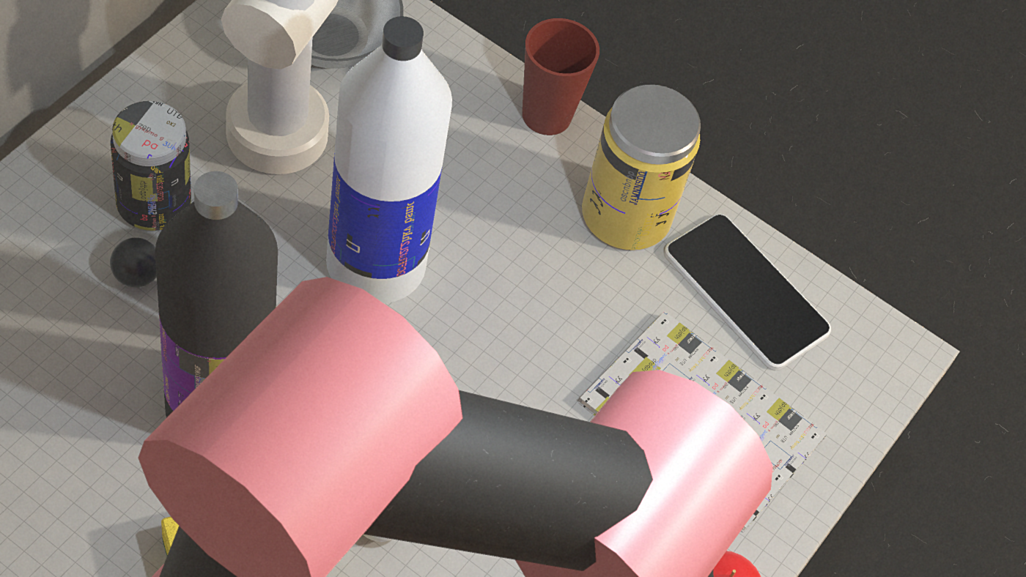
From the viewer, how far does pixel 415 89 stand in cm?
139.3

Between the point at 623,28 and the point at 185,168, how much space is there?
1312mm

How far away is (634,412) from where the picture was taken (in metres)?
1.058

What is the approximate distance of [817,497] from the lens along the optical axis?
1557 millimetres

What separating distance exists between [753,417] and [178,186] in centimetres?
52.9

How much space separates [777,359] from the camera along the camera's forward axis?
1.616m

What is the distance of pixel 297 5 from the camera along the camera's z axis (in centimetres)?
150.1

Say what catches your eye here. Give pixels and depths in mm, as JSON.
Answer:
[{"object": "phone", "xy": [747, 291], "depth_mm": 1651}, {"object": "bottle", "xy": [210, 283], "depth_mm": 1306}]

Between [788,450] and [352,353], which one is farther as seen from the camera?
[788,450]

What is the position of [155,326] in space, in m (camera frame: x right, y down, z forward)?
(-0.302, 0.033, 1.564)

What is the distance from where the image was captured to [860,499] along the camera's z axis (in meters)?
2.386

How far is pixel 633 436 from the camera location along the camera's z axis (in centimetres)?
104.5

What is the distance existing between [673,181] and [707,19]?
1.266 metres

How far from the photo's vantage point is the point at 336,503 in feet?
2.838

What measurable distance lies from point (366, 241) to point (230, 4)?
8.78 inches

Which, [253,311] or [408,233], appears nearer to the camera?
[253,311]

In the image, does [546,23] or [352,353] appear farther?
[546,23]

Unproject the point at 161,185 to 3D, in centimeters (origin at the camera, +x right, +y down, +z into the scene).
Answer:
(-29.6, -8.7, 155.6)
